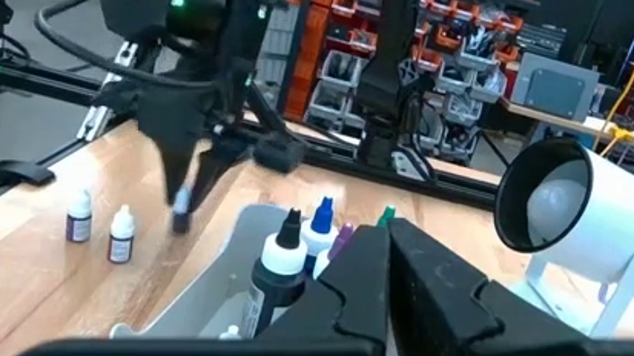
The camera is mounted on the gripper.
Say whether the point at [441, 342] is located less than 4 cm from the camera that shot this. Answer yes or no.
Answer:
no
I'm checking: the point at [186, 332] further than 48 cm from the camera? Answer yes or no.
Answer:
no
Who's farther from the camera here, the point at [65, 273] or the point at [439, 49]?
Answer:
As for the point at [65, 273] and the point at [439, 49], the farther away is the point at [439, 49].
